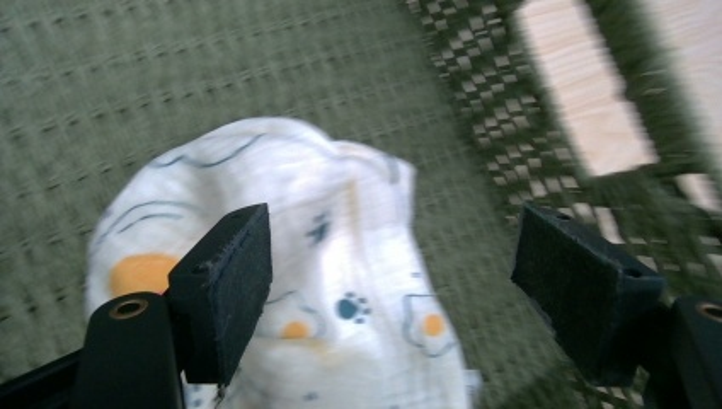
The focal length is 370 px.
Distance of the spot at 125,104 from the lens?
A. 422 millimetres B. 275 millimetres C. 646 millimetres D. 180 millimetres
D. 180 millimetres
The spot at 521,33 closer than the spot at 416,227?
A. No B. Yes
B. Yes
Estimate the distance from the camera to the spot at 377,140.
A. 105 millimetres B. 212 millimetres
B. 212 millimetres
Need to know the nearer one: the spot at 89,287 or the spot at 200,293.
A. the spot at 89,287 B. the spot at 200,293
B. the spot at 200,293
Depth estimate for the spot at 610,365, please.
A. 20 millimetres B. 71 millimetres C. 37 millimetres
B. 71 millimetres
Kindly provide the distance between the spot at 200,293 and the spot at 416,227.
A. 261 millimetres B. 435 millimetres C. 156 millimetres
C. 156 millimetres
